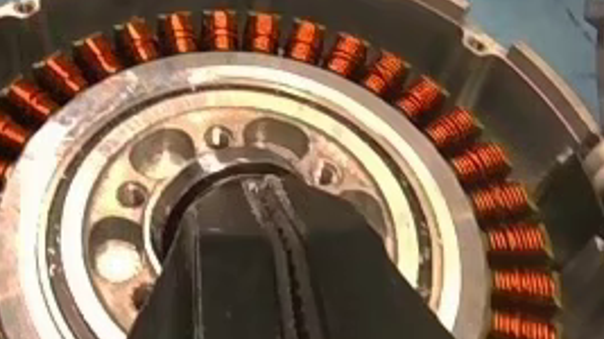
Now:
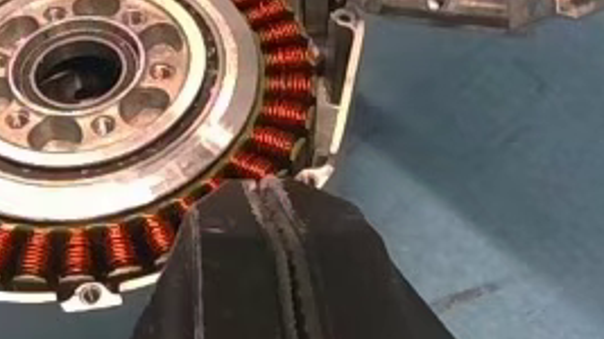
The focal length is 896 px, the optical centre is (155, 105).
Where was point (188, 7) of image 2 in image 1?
[398, 174]
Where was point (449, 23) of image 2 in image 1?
out of view
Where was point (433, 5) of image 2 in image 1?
out of view
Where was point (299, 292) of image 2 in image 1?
on the gripper
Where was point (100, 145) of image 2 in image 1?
out of view
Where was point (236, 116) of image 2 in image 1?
out of view
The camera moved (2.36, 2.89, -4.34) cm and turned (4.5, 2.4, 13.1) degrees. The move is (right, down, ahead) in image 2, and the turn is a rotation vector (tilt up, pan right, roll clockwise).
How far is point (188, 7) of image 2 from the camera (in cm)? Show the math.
Match in image 1: (398, 174)
Lens distortion: small
Without the rotation = (398, 174) rotated by (-4.5, -2.4, -13.1) degrees = (377, 191)
Shift in x = 377 - 188 = 189 px
Pixels from centre = 377 - 155 = 222 px
Depth = (focal length · move right - pixels from centre · move ahead) / shift = (896 · 2.36 - 222 · (-4.34)) / 189 = (2114.56 - (-963.48)) / 189 = 3078.04 / 189 = 16.3 cm
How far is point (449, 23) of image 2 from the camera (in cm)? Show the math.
Match in image 1: out of view, so can't triangulate
Depth by eye ≈ 13.4 cm
